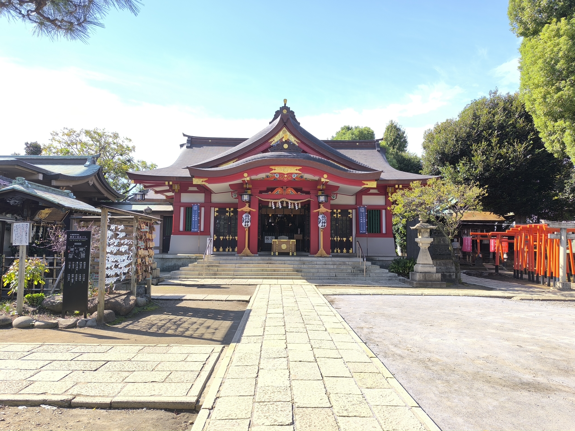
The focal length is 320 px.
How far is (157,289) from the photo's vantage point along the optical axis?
980 centimetres

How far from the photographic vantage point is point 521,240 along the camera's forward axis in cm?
1520

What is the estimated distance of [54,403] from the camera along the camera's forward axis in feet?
9.64

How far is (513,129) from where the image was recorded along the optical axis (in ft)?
64.3

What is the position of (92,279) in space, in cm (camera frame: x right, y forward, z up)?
(-485, 799, -158)

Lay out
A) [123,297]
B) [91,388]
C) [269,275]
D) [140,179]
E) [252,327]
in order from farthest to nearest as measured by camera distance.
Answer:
1. [140,179]
2. [269,275]
3. [123,297]
4. [252,327]
5. [91,388]

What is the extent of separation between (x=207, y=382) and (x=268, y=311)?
329 centimetres

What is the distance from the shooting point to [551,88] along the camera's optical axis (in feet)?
39.1

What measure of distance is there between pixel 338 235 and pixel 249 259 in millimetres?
4950

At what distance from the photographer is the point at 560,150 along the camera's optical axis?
43.6ft

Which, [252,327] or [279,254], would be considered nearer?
[252,327]

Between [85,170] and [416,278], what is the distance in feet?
47.8

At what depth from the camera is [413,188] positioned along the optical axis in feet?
43.1

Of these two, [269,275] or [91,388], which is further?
[269,275]

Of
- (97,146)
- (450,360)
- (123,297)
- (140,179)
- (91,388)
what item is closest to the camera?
(91,388)

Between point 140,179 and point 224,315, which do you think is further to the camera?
point 140,179

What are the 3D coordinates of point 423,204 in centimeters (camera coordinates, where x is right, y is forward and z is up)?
(531, 1257, 45)

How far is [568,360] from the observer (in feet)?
13.8

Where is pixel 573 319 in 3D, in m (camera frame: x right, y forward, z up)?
(6.07, 6.81, -2.20)

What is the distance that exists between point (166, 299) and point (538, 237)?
14549 millimetres

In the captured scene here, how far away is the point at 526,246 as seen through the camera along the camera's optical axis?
1516 centimetres

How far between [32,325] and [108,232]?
2.16 meters

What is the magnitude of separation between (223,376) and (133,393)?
86 centimetres
